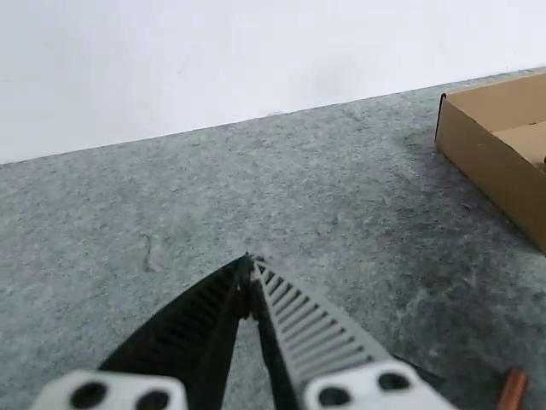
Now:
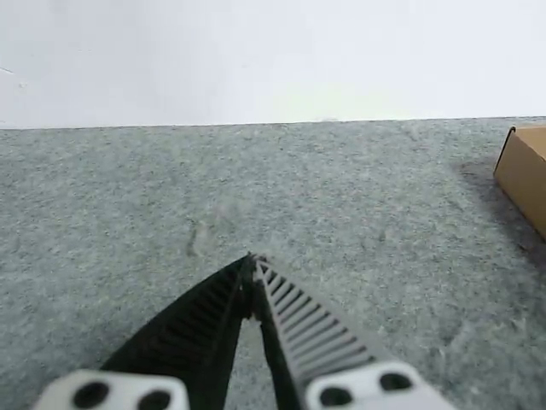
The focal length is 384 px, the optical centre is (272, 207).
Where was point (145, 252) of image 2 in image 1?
[102, 276]
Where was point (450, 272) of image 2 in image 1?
[402, 242]
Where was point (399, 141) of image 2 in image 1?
[344, 123]
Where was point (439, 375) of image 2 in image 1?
[399, 343]
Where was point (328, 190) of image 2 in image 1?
[280, 182]
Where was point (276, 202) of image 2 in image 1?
[230, 203]
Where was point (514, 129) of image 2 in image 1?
[444, 95]
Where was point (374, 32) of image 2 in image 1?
[301, 20]
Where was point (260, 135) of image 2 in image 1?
[208, 139]
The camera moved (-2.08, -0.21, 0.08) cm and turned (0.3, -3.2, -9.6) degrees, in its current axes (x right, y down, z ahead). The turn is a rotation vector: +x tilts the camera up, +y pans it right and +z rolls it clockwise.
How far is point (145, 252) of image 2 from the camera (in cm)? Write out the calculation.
In image 1: (102, 276)
Lens distortion: small
Corrected for the turn = (102, 276) rotated by (-0.3, 3.2, 9.6) degrees = (118, 250)
Disparity in x = 118 - 145 = -27 px
Pixels from centre = 118 - 272 = -154 px
Depth = (focal length · move right - pixels from centre · move ahead) / disparity = (384 · (-2.08) - (-154) · 0.08) / (-27) = (-798.72 - (-12.32)) / (-27) = -786.4 / (-27) = 29.1 cm
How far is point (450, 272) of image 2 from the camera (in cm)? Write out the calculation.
In image 1: (402, 242)
Lens distortion: small
Corrected for the turn = (402, 242) rotated by (-0.3, 3.2, 9.6) degrees = (418, 268)
Disparity in x = 418 - 450 = -32 px
Pixels from centre = 418 - 272 = 146 px
Depth = (focal length · move right - pixels from centre · move ahead) / disparity = (384 · (-2.08) - 146 · 0.08) / (-32) = (-798.72 - 11.68) / (-32) = -810.4 / (-32) = 25.3 cm
